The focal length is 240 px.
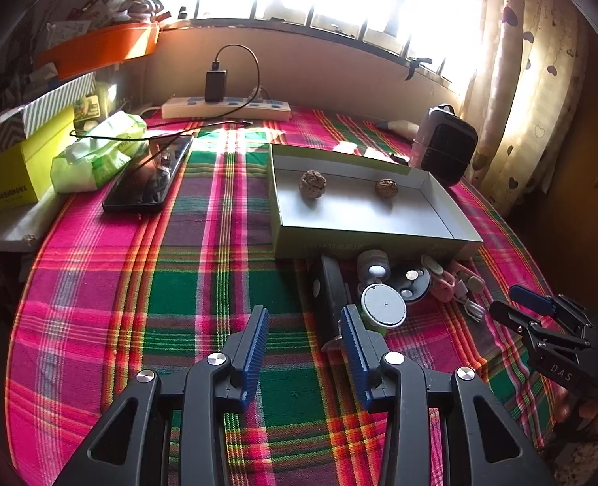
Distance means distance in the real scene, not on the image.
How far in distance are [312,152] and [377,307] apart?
20.8 cm

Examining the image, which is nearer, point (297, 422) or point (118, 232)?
point (297, 422)

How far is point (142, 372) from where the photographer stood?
0.06 meters

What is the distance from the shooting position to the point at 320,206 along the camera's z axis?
0.845 feet

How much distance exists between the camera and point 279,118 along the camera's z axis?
16.89 inches

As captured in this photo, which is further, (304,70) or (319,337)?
(304,70)

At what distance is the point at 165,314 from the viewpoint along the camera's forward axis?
0.477ft

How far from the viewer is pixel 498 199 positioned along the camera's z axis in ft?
2.50

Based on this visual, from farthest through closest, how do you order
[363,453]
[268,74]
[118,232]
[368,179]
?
[268,74]
[368,179]
[118,232]
[363,453]

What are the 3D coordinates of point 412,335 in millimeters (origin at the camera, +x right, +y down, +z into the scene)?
(91, 74, 171)

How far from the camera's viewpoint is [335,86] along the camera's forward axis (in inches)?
21.14

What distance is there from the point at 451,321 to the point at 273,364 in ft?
0.54

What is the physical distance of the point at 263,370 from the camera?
0.446ft

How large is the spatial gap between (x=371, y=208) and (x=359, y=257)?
105mm

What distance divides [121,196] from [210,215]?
0.10 m

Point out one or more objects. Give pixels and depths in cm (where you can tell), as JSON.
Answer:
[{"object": "black phone", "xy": [150, 176], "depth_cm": 22.7}, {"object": "yellow box", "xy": [19, 171]}, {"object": "white-topped green cap", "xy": [383, 306], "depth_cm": 14.9}, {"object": "coiled white cable", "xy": [472, 308]}, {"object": "black disc", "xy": [413, 283], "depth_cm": 18.5}, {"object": "shallow grey cardboard box", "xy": [367, 243], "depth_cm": 19.8}]

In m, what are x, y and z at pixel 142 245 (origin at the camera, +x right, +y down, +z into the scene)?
(-0.134, 0.002, 0.178)

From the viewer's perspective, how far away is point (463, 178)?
1.626 feet
